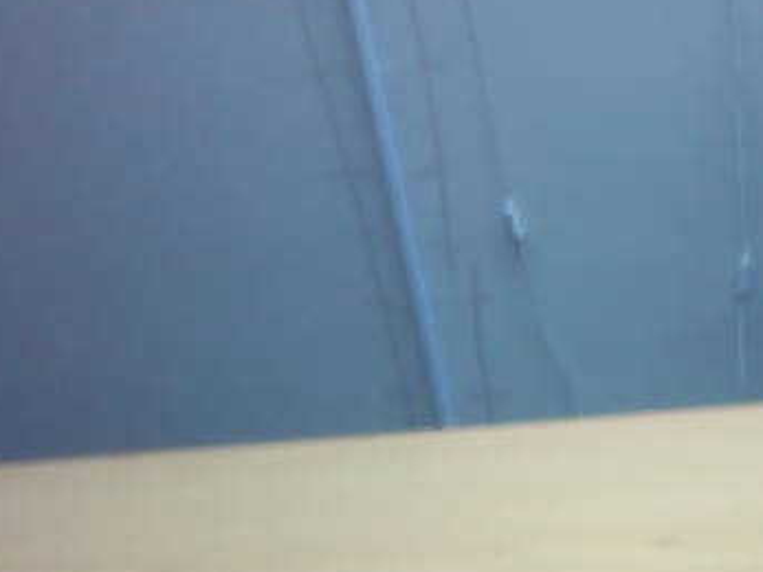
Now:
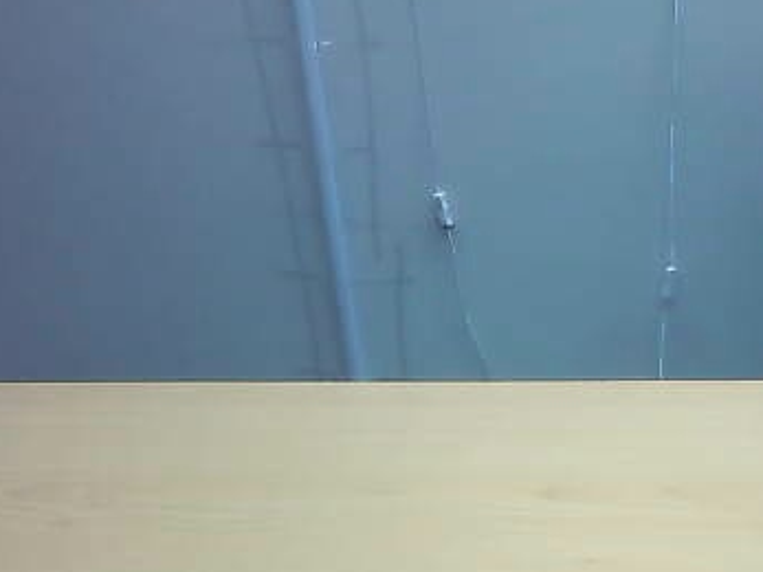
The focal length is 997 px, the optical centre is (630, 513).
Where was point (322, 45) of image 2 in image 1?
[384, 72]
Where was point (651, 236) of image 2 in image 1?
[723, 230]
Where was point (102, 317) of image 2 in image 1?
[196, 358]
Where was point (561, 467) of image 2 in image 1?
[671, 510]
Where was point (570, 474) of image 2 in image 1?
[680, 517]
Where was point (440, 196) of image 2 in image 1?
[511, 212]
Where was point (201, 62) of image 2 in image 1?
[270, 101]
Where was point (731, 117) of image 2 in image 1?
out of view
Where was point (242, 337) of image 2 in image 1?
[329, 366]
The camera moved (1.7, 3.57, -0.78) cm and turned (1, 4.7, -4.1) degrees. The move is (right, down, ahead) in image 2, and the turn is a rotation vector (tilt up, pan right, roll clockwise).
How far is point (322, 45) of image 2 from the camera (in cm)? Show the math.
Match in image 1: (384, 72)
Lens distortion: small
Without the rotation = (384, 72) rotated by (-1, -4.7, 4.1) degrees = (330, 63)
Disparity in y = 63 - 45 = 18 px
Pixels from centre = 63 - 513 = -450 px
Depth = (focal length * move down - pixels from centre * move ahead) / disparity = (997 * 3.57 - (-450) * (-0.78)) / 18 = (3559.29 - 351) / 18 = 3208.29 / 18 = 178.2 cm
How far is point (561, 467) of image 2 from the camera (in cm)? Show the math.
Match in image 1: (671, 510)
Lens distortion: small
Without the rotation = (671, 510) rotated by (-1, -4.7, 4.1) degrees = (589, 527)
Disparity in y = 527 - 467 = 60 px
Pixels from centre = 527 - 513 = 14 px
Depth = (focal length * move down - pixels from centre * move ahead) / disparity = (997 * 3.57 - 14 * (-0.78)) / 60 = (3559.29 - (-10.92)) / 60 = 3570.21 / 60 = 59.5 cm
